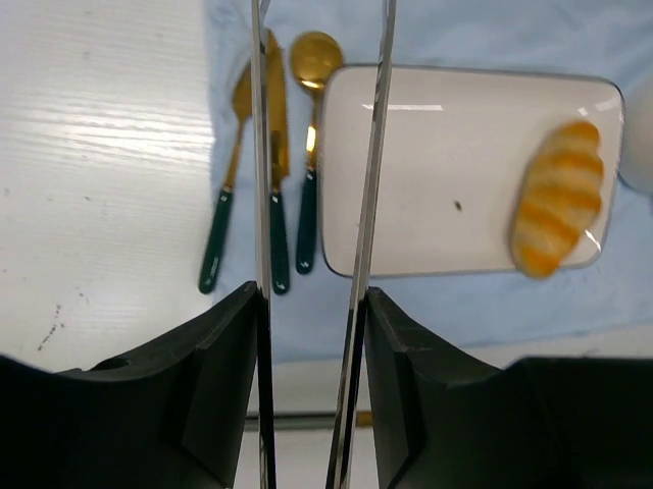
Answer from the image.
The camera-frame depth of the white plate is three hundred thirteen millimetres.
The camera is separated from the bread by three hundred three millimetres.
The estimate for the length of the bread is one hundred thirty millimetres.
